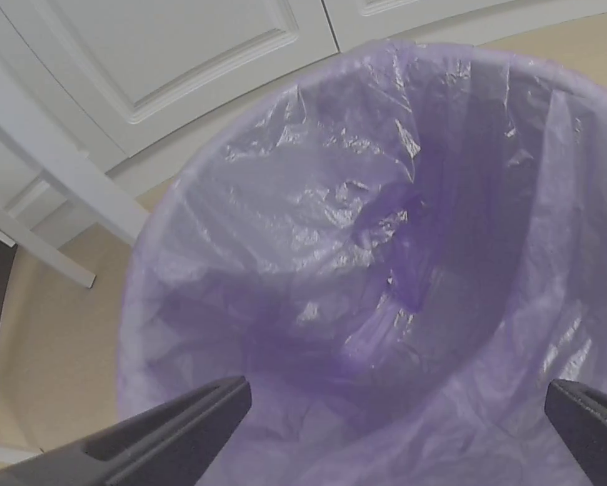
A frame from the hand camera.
> For this image, determine the depth of point (545, 22). Roughly is fine.
~442 mm.
> Check which of point (114, 209) and point (182, 180) is farther from the camera.
Point (114, 209).
> Work out how far point (236, 220) is from the camera's viewpoint. Roughly is fine.
~169 mm.
> Between point (103, 214) and point (236, 220), how far is it? Roughly is fine.
~133 mm.
